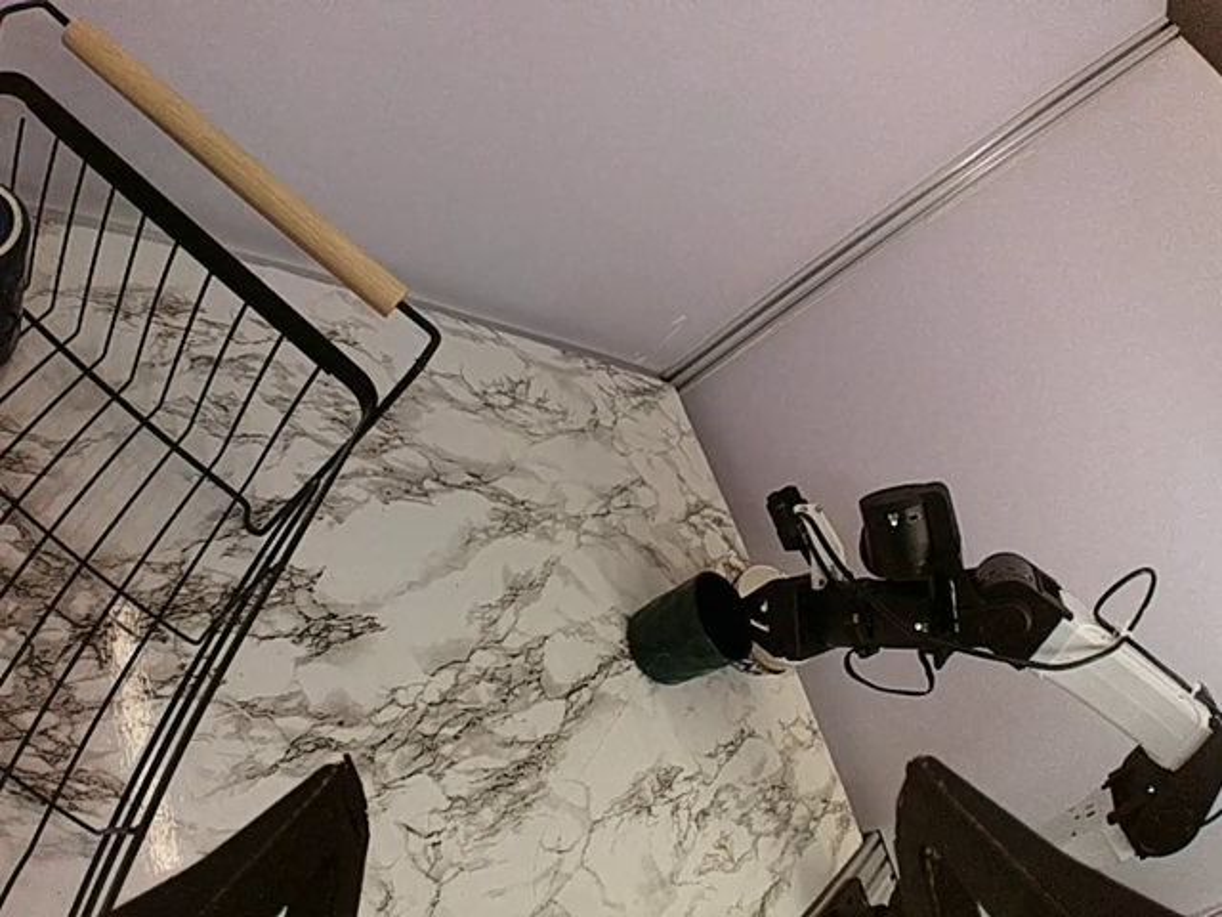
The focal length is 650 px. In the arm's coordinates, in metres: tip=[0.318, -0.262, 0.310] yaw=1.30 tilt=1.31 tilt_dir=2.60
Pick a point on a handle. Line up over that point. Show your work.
Handle: at (163, 106)
Where the gripper would land: (216, 862)
Gap right in the image ≈ -0.203 m
Gap up in the image ≈ 0.253 m
Image right, in the arm's axes = (cos(yaw), sin(yaw)) = (cos(1.30), sin(1.30)) = (0.267, 0.964)
Image up, in the arm's axes = (-sin(yaw), cos(yaw)) = (-0.964, 0.267)
Move = gap right · image right + gap up · image up = -0.203 · (0.267, 0.964) + 0.253 · (-0.964, 0.267) = (-0.298, -0.128) m
Goal = tip + move = (0.318, -0.262) + (-0.298, -0.128) = (0.020, -0.390) m
Distance to move = √((-0.298)² + (-0.128)²) = 0.324 m
Lined up before moving (within 0.02 m)? 0.324 ≥ 0.02, so no
